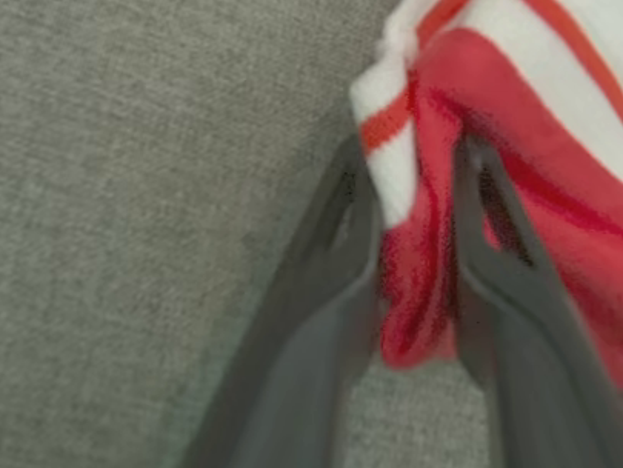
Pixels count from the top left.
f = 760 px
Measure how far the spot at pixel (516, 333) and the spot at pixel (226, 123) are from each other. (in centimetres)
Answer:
about 7.0 cm
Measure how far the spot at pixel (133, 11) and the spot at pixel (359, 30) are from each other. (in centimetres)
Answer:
about 4.2 cm
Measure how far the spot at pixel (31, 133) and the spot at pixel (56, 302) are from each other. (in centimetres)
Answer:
about 2.6 cm
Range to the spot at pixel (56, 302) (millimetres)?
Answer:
about 116 mm
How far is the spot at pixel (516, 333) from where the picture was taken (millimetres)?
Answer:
about 74 mm
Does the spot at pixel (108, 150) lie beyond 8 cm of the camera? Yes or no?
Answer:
yes
